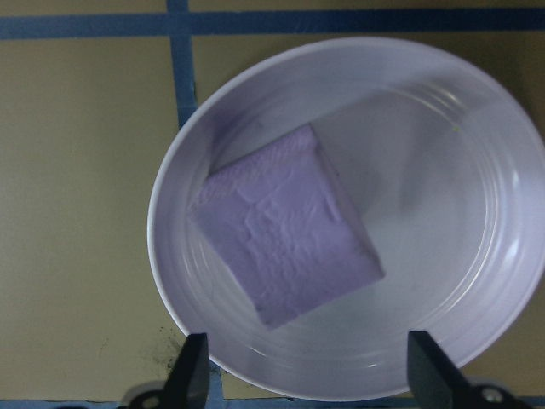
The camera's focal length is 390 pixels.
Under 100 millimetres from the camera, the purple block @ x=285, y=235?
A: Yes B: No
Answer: B
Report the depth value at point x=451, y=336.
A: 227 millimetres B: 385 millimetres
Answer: A
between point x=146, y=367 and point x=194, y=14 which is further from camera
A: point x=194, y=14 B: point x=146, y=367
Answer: B
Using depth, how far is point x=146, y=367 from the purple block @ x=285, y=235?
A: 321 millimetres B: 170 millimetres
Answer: B
